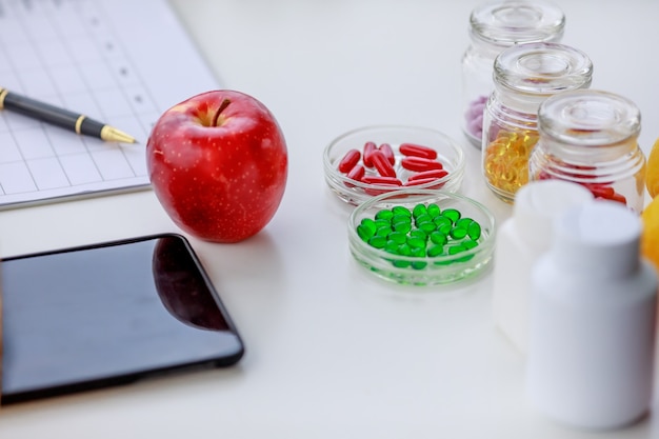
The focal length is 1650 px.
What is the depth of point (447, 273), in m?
0.886
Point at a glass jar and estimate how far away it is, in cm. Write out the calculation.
Pixel: (522, 106)
Edge pixels: (488, 186), (554, 43)
Size in the image = √((554 - 488)² + (186 - 43)²) = 157 px
Real size ≈ 9.0 cm
Distance from the camera = focal length × real size / size in the image = 1650 × 9.0 / 157 = 94.6 cm
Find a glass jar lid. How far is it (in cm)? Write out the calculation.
Pixel: (590, 118)
Edge pixels: (538, 115), (640, 120)
Size in the image = √((640 - 538)² + (120 - 115)²) = 102 px
Real size ≈ 5.3 cm
Distance from the camera = focal length × real size / size in the image = 1650 × 5.3 / 102 = 85.7 cm
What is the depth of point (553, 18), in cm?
102.3
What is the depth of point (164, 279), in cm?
88.5
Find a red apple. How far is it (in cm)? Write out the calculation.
Pixel: (218, 165)
Edge pixels: (202, 93), (235, 241)
Size in the image = √((235 - 202)² + (241 - 93)²) = 152 px
Real size ≈ 8.4 cm
Distance from the camera = focal length × real size / size in the image = 1650 × 8.4 / 152 = 91.2 cm
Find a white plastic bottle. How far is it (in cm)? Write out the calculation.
Pixel: (527, 250)
Edge pixels: (500, 327), (551, 180)
Size in the image = √((551 - 500)² + (327 - 180)²) = 156 px
Real size ≈ 7.6 cm
Distance from the camera = focal length × real size / size in the image = 1650 × 7.6 / 156 = 80.4 cm
